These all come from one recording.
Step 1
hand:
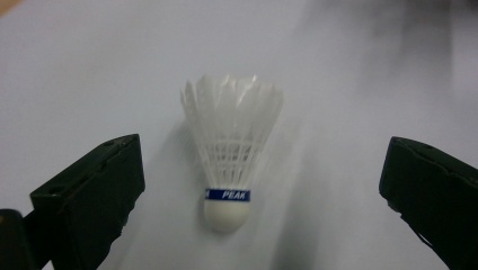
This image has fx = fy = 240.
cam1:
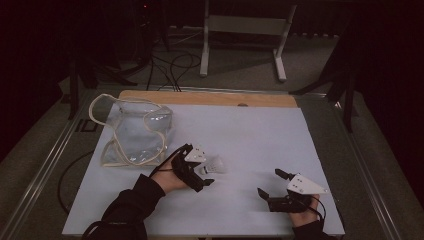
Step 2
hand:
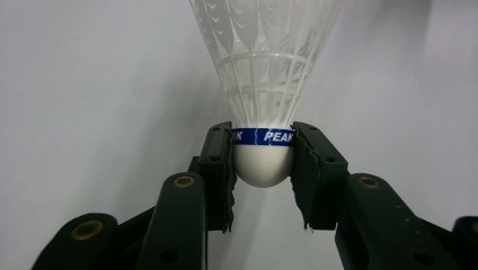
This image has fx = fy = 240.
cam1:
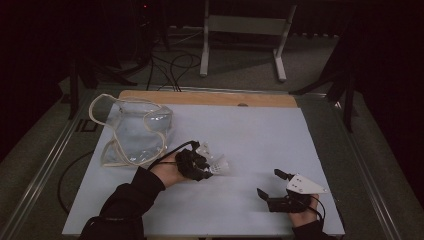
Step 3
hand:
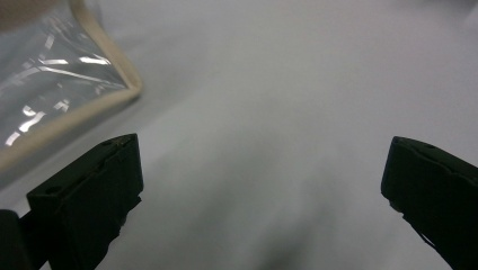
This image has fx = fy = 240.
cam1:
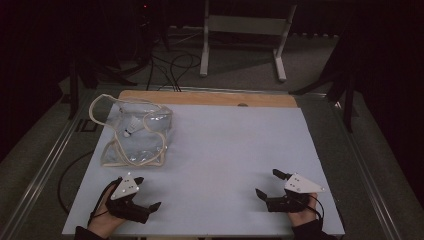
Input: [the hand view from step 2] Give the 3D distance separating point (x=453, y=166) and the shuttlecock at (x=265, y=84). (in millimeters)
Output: Roughly 163 mm in a straight line.
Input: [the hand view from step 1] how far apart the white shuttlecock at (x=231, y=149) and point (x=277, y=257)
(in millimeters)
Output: Roughly 64 mm.
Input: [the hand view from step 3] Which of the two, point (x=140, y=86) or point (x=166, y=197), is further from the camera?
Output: Farther: point (x=140, y=86)
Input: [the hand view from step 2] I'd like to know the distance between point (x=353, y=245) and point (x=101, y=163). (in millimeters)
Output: ~153 mm
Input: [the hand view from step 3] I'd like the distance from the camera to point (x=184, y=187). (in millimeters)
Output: 136 mm, roughly.
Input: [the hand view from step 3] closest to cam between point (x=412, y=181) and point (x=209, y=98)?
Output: point (x=412, y=181)
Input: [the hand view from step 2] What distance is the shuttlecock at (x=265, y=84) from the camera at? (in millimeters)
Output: Roughly 85 mm from the viewpoint.
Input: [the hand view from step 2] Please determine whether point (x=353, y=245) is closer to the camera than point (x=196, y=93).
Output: yes
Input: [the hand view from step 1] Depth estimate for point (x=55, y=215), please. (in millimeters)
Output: Maybe 56 mm.
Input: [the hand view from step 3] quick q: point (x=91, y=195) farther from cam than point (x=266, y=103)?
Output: no
